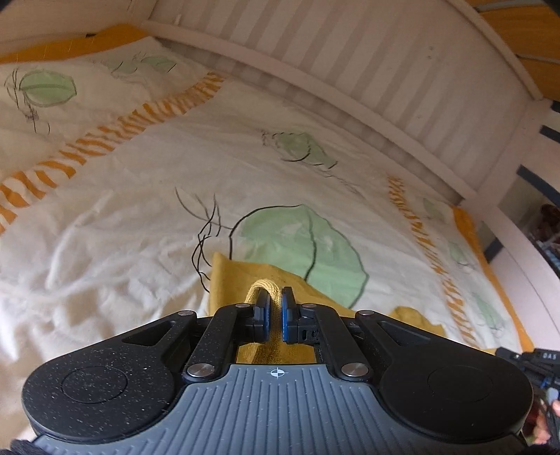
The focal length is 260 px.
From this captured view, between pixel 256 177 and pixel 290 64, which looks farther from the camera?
pixel 290 64

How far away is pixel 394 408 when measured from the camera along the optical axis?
4.5 cm

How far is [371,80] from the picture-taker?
87.0cm

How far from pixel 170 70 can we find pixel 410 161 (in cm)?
104.6

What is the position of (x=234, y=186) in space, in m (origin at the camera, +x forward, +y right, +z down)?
(0.449, -0.075, -0.086)

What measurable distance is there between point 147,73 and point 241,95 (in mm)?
356

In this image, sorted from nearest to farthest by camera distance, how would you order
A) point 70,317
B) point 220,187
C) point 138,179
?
1. point 70,317
2. point 138,179
3. point 220,187

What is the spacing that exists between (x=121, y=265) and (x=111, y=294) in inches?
1.49

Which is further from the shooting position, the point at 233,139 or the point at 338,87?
the point at 338,87

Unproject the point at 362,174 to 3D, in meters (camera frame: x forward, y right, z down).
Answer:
(0.878, 0.304, -0.215)

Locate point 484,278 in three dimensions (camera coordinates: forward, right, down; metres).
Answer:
(0.686, 0.722, 0.150)

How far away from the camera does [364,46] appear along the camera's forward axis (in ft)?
2.598

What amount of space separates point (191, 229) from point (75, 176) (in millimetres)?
187

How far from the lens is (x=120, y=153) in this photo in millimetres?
355

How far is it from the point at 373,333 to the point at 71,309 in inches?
8.79

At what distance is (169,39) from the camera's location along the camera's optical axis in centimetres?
76.3

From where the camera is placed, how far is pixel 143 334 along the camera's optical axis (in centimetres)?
7.7

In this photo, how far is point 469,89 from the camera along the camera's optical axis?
0.804m

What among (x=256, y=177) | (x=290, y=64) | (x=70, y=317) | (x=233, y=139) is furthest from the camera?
(x=290, y=64)

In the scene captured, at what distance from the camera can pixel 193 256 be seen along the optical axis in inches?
11.38

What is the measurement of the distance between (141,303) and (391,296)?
36.3 centimetres

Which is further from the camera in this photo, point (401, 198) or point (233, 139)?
point (401, 198)

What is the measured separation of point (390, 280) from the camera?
431 millimetres
